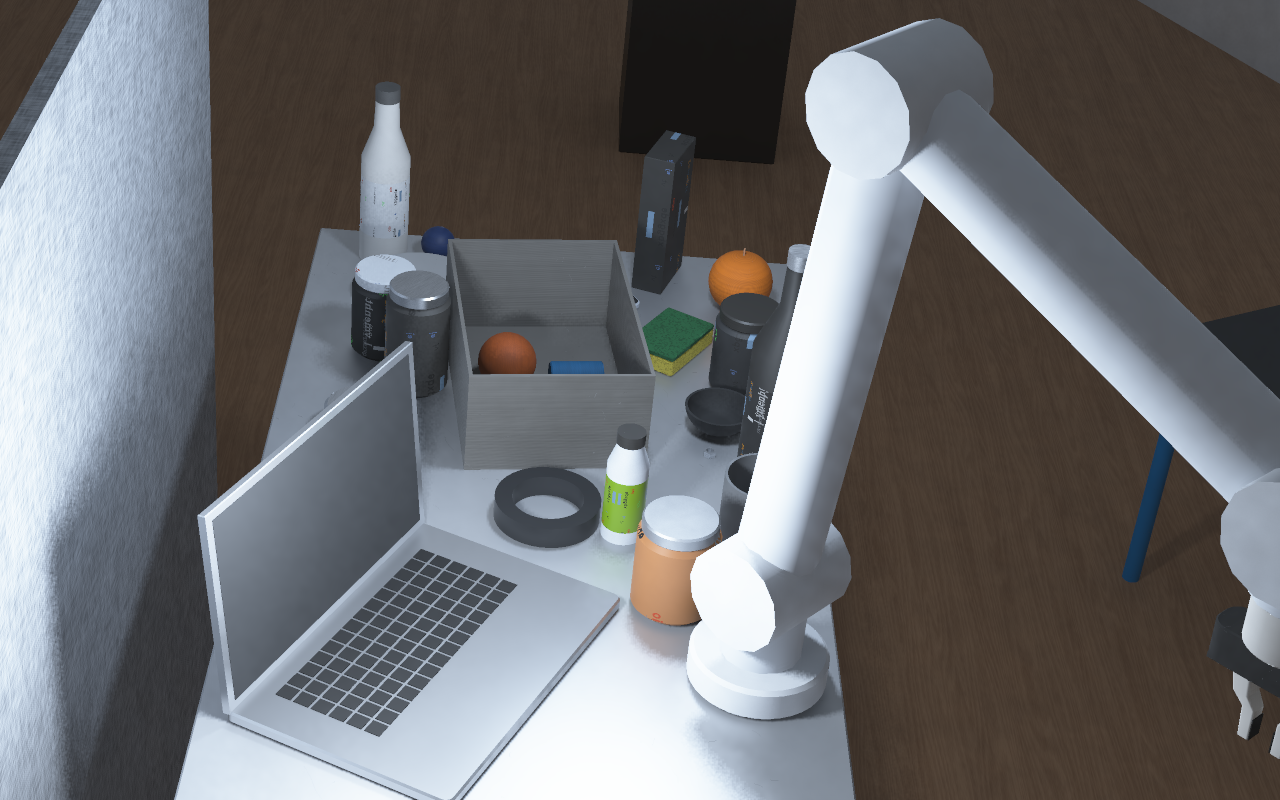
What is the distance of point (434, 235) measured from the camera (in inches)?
105.96

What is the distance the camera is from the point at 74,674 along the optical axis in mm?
2103

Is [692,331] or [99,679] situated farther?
[692,331]

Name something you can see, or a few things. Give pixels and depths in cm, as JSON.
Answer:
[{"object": "bottle", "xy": [625, 486], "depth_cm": 220.6}, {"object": "ball", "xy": [436, 240], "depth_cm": 268.9}]

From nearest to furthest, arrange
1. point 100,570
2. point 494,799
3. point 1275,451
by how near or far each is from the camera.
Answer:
1. point 1275,451
2. point 494,799
3. point 100,570

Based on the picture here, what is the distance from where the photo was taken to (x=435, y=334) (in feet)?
7.883

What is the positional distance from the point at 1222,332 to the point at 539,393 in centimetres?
138.0

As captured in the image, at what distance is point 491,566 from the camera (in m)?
2.176

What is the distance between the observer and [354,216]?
14.035 feet

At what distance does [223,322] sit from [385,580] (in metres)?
1.853

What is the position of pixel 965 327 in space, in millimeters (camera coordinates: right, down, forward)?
(623, -139, 4126)

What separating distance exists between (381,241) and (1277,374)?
135.9 centimetres

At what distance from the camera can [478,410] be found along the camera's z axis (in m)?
2.296

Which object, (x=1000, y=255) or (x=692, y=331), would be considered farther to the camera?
(x=692, y=331)

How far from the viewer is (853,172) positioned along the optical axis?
170.7 centimetres

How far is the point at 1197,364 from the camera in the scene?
1590 mm

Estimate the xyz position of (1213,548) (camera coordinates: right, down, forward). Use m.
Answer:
(0.953, 0.247, 3.580)

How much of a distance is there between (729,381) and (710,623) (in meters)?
0.523
